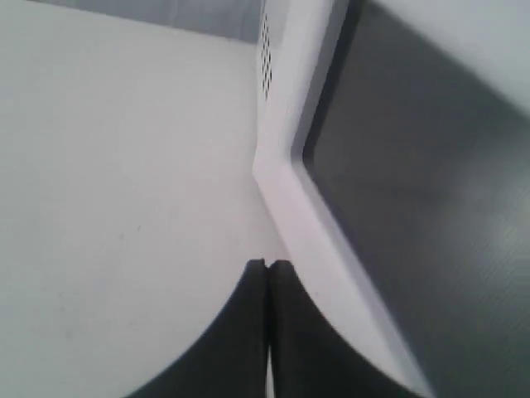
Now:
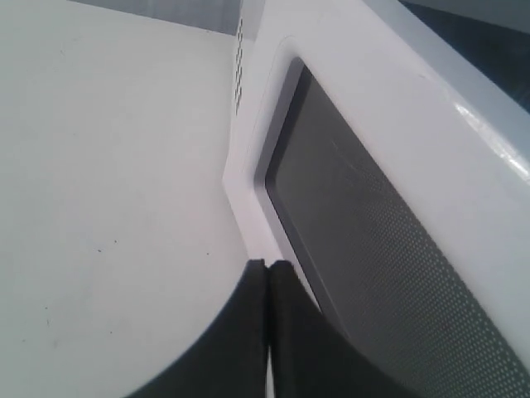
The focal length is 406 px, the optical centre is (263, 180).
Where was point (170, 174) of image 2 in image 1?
[196, 161]
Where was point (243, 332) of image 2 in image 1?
on the gripper
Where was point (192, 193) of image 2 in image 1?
[220, 179]
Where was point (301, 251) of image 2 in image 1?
[349, 220]
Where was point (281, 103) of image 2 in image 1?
[324, 57]
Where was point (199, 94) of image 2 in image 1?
[224, 92]
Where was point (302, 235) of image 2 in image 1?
[350, 202]
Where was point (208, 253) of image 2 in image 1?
[239, 236]
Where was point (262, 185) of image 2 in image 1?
[298, 160]
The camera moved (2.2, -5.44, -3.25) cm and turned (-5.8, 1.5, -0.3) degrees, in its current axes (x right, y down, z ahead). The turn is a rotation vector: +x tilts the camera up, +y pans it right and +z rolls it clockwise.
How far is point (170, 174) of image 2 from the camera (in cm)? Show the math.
Match in image 1: (196, 161)
Lens distortion: small
With the camera's turn undone = (196, 161) rotated by (5.8, -1.5, 0.3) degrees = (185, 119)
Disparity in y = 119 - 174 = -55 px
Pixels from centre = 119 - 180 = -61 px
Depth = (focal length × move down - pixels from centre × move ahead) / disparity = (406 × (-5.44) - (-61) × (-3.25)) / (-55) = (-2208.64 - 198.25) / (-55) = -2406.89 / (-55) = 43.8 cm
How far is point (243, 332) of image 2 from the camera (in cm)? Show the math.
Match in image 1: it moves with the camera, so can't triangulate
Depth by eye ≈ 7.8 cm
